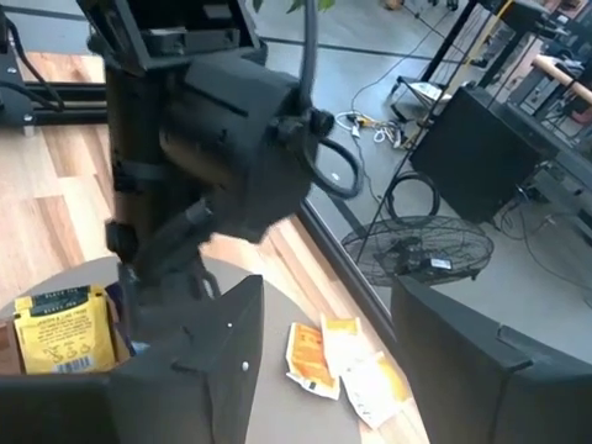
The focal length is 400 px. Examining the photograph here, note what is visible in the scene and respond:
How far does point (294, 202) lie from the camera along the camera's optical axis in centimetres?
21.3

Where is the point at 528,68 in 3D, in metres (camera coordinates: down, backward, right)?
(-0.948, -2.453, 1.435)

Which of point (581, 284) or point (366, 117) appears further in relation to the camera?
point (366, 117)

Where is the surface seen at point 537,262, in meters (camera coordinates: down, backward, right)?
(0.238, -2.361, 1.433)

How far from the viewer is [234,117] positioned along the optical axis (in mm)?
179

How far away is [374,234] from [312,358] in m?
0.928

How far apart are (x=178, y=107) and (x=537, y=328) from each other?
7.385ft

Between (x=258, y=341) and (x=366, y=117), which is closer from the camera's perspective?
(x=258, y=341)

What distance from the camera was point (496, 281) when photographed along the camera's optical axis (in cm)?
209.6

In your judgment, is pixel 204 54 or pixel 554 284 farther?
pixel 554 284

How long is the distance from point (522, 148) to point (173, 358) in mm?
2369

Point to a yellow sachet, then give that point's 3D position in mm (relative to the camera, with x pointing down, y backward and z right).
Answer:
[62,329], at (91, -333, -197)

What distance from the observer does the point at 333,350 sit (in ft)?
1.499

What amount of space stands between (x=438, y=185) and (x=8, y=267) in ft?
7.645

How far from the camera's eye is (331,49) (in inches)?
137.46

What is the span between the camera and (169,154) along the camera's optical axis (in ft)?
0.684

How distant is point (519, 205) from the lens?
2656mm

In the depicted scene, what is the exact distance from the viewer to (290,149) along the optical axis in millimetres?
187
